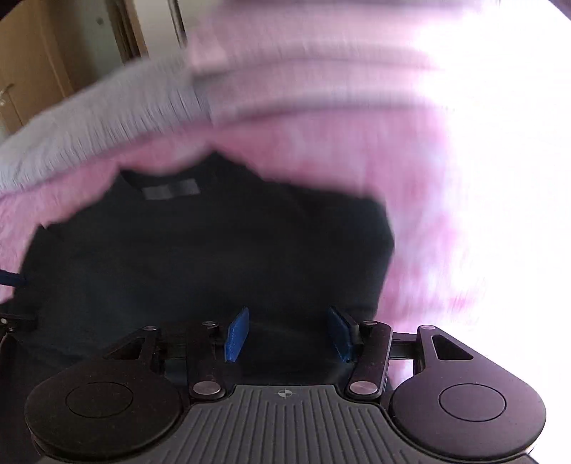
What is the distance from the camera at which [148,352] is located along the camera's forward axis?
66mm

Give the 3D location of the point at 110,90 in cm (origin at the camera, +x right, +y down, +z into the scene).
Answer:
(-32.8, -29.9, 37.0)

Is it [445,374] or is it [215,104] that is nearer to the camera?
[445,374]

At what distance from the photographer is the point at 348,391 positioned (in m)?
0.054

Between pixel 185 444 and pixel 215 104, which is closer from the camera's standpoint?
pixel 185 444

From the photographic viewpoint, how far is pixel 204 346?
74mm

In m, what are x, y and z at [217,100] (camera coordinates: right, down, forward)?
(-0.096, -0.223, 0.358)

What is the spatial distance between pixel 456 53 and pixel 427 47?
65 mm

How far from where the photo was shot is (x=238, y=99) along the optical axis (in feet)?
1.136

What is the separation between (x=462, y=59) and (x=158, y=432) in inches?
22.28

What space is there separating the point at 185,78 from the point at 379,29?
13.10 inches

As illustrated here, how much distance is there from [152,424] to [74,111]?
0.615 metres

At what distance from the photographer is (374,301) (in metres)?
0.140

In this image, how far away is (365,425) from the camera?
0.041 m

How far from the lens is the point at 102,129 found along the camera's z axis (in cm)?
40.3

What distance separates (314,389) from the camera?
54 millimetres

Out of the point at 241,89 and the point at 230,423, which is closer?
the point at 230,423

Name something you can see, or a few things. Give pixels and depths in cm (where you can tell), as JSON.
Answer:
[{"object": "duvet", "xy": [89, 125], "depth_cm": 39.4}, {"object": "wooden door", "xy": [32, 71]}]
